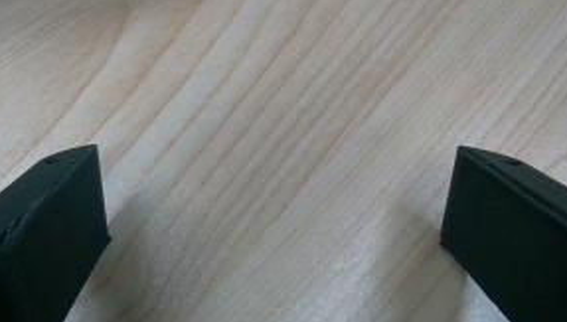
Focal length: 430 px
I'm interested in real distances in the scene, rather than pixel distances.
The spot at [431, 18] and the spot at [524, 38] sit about 0.028 m from each other.
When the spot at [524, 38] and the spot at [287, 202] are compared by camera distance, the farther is the spot at [524, 38].
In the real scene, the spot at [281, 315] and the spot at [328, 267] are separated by 0.015 m, point to point.
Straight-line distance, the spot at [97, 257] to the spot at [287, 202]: 0.046 m.
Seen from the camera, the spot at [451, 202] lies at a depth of 0.091 m.
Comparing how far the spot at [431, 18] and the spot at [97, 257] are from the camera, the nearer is the spot at [97, 257].
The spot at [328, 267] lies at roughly 0.100 m from the camera.
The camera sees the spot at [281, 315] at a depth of 0.094 m.
